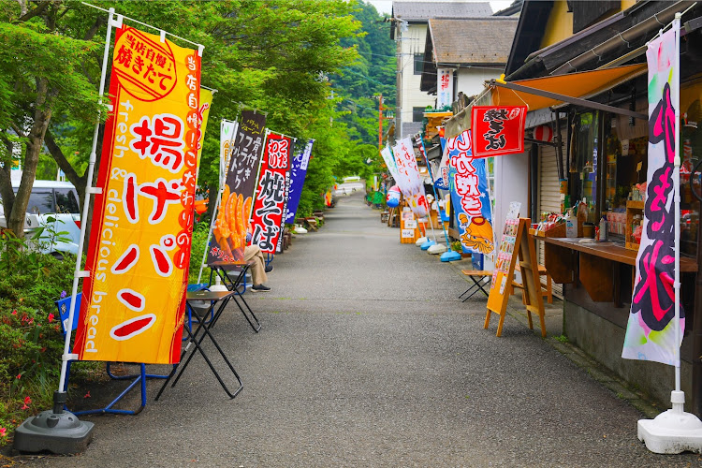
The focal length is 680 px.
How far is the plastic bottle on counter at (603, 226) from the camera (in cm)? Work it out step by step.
Opposite edges: (602, 215), (602, 241)
True size ≈ 28.1 cm
Size in the image = 241 − 215 = 26 px
Depth = focal length × true size / size in the image = 680 × 28.1 / 26 = 734.9 cm
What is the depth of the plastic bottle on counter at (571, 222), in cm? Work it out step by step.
Opposite edges: (571, 207), (571, 237)
True size ≈ 35.2 cm
Size in the image = 237 − 207 = 30 px
Depth = focal length × true size / size in the image = 680 × 35.2 / 30 = 797.9 cm
